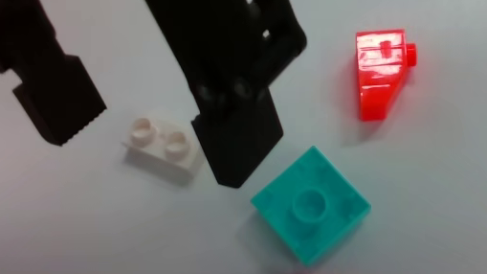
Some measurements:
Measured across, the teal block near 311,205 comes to 3 cm.
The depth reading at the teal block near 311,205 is 21 cm.
